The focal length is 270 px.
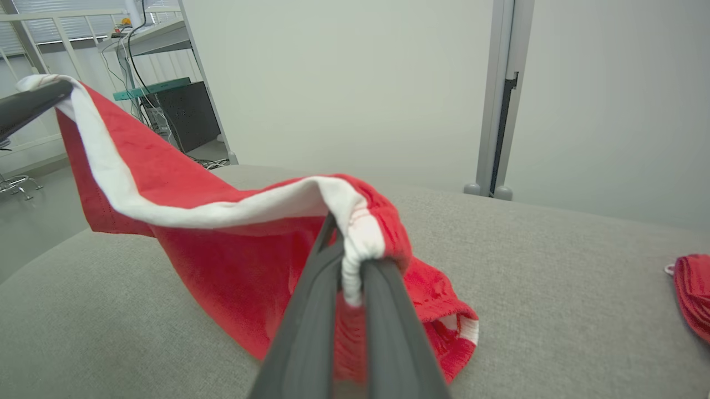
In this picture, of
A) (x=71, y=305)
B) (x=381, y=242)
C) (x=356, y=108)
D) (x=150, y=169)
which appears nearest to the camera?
(x=381, y=242)

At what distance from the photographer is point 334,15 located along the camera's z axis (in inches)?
26.51

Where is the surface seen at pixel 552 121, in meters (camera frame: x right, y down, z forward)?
(0.406, -0.150, 0.549)

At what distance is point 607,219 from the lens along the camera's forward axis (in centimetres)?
34.4

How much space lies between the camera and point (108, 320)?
26.7 centimetres

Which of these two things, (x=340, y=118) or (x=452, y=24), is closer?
(x=452, y=24)

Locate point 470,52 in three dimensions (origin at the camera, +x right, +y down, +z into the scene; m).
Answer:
(0.245, -0.296, 0.566)

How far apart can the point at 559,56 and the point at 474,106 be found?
172 mm

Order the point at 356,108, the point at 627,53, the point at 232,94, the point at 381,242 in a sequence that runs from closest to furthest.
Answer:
the point at 381,242
the point at 627,53
the point at 356,108
the point at 232,94

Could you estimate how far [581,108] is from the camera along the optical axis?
0.515 metres

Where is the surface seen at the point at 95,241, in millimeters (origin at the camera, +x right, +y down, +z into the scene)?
(-390, 72, 400)

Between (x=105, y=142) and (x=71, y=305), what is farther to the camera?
(x=71, y=305)

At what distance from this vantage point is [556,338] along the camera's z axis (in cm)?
19.9

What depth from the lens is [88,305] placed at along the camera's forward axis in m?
0.288

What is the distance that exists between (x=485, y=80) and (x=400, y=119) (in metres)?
0.212

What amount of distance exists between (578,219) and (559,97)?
306 mm

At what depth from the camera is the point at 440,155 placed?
69.9 centimetres

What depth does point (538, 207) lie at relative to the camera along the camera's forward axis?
0.387 meters

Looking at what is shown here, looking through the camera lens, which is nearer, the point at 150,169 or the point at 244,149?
the point at 150,169

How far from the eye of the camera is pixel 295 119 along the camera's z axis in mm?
894

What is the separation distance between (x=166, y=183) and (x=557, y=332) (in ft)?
0.945

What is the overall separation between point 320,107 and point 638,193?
0.778 metres

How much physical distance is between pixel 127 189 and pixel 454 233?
30.5 centimetres
